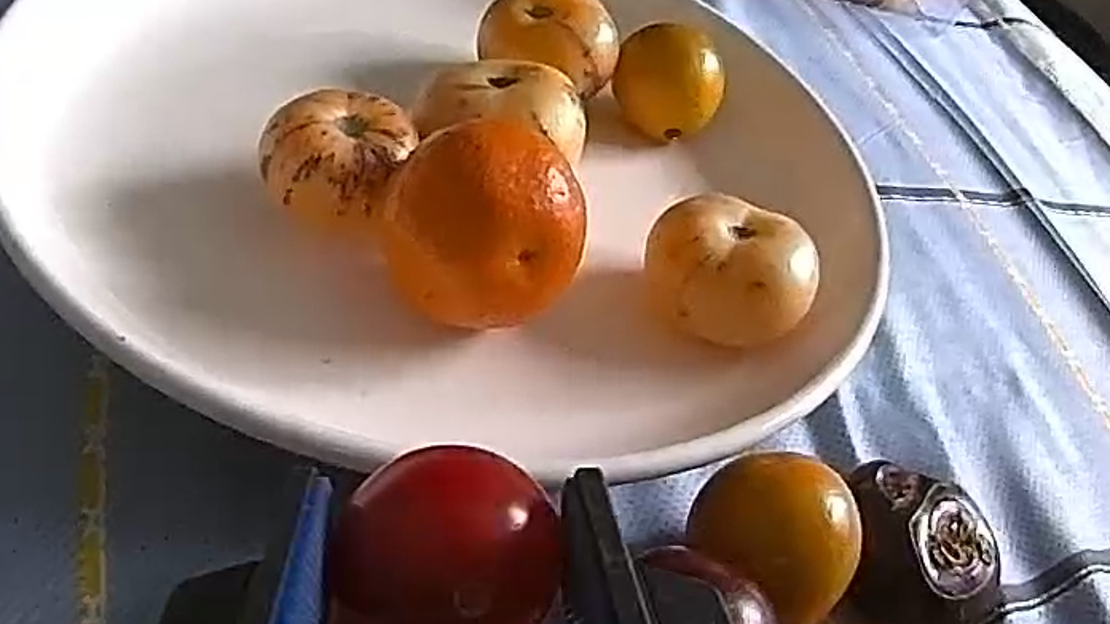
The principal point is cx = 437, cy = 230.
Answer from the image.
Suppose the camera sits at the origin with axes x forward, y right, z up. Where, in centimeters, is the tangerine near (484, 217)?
(21.0, 0.7, 0.7)

